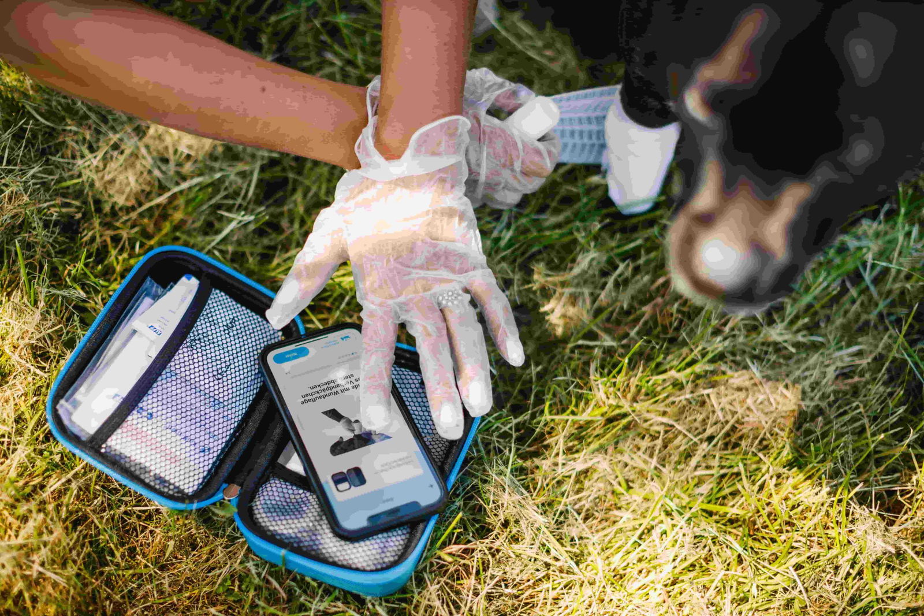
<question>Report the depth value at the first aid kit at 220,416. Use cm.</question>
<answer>50.1 centimetres or so.</answer>
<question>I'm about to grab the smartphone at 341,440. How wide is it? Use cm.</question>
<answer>Just about 7.7 centimetres.</answer>
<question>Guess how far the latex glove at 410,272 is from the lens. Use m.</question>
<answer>0.510 metres.</answer>
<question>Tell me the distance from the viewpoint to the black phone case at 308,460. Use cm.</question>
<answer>It's roughly 49.6 centimetres from the lens.</answer>
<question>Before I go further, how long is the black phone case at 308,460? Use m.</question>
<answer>I'd guess 0.141 metres.</answer>
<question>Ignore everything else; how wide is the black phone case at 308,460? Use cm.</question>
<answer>Roughly 8.6 centimetres.</answer>
